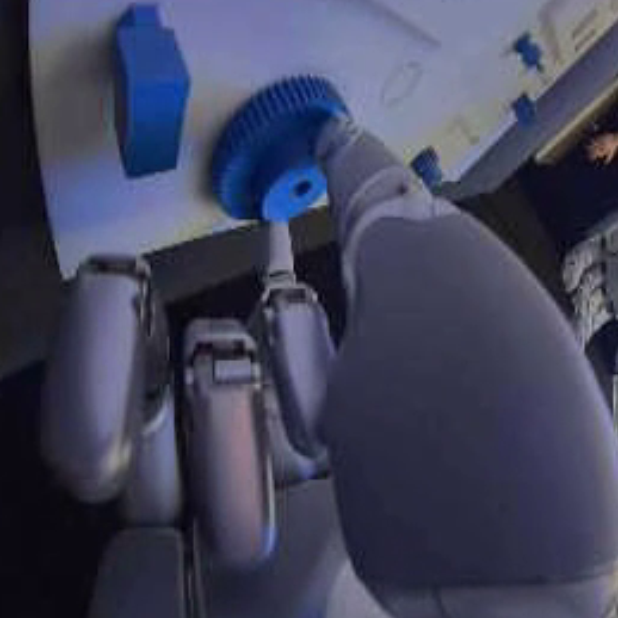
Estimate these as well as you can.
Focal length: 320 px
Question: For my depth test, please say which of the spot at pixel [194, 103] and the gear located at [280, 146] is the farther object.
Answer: gear located at [280, 146]

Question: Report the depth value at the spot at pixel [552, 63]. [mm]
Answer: 192

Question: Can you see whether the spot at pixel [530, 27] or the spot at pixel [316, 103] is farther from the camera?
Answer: spot at pixel [530, 27]

